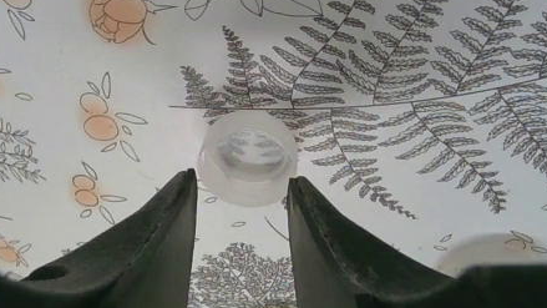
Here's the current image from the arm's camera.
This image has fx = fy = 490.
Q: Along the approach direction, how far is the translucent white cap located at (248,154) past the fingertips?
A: 19 millimetres.
